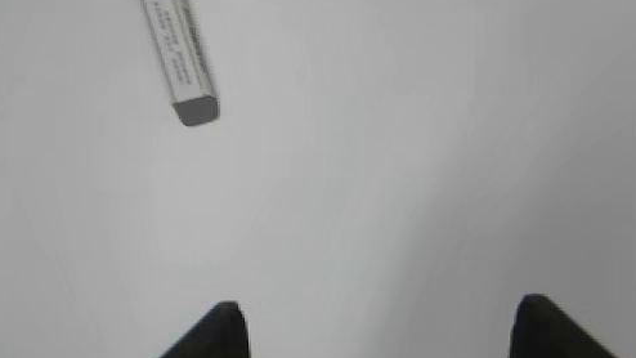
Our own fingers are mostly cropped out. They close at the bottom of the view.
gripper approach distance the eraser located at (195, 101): 0.150m
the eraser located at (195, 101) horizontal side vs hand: left
